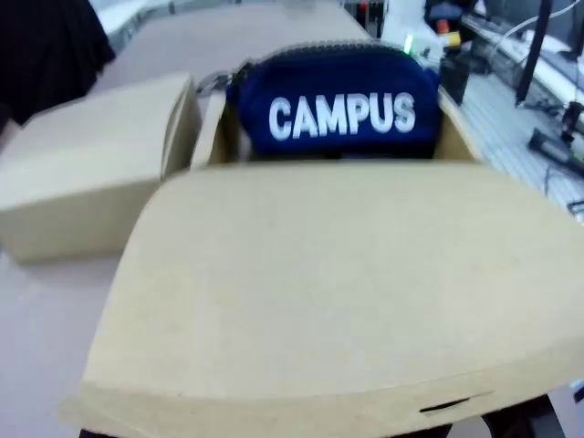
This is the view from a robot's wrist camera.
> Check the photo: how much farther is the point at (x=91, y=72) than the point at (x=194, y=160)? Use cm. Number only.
31.1
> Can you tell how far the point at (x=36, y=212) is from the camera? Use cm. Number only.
23.9
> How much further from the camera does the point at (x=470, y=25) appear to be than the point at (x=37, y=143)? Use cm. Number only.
58.4
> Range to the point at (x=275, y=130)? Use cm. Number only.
31.9
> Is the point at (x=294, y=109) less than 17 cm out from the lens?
no
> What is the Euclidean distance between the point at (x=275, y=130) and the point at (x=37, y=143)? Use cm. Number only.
26.3
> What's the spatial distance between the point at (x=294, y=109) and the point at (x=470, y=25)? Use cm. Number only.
99.0
